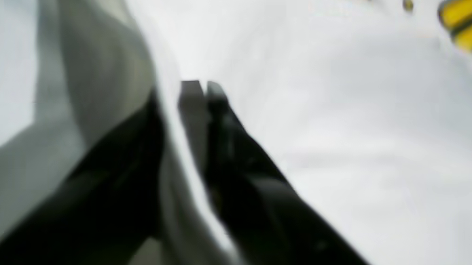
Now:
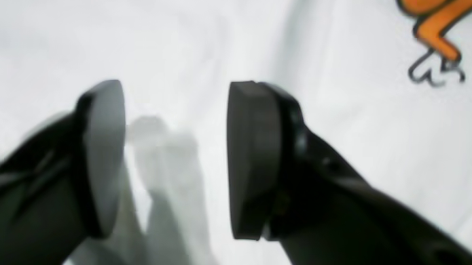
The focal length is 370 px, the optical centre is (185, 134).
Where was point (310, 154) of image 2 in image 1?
on the gripper
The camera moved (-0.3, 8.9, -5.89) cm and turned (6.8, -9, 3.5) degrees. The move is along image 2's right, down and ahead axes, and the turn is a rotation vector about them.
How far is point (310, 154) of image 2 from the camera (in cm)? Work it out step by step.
Match in image 1: it moves with the camera, so can't triangulate
Depth ~ 8.3 cm
